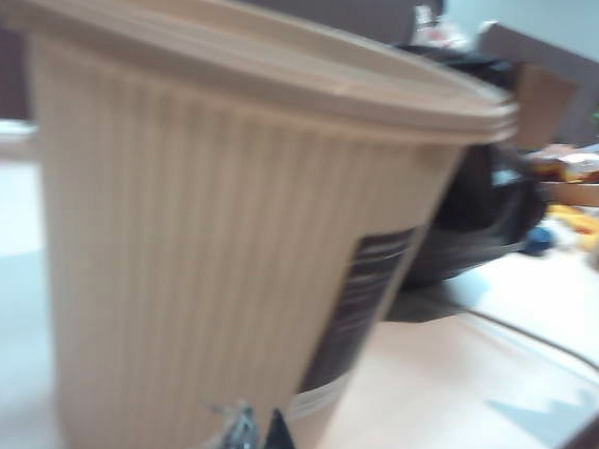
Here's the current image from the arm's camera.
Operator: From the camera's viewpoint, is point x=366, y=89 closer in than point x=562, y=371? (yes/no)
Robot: yes
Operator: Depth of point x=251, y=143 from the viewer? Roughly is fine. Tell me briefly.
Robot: The z-distance from the camera to point x=251, y=143 is 161 mm.
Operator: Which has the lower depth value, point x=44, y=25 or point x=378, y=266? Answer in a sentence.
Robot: Looking at point x=44, y=25 and point x=378, y=266, what sits nearer the lens is point x=44, y=25.
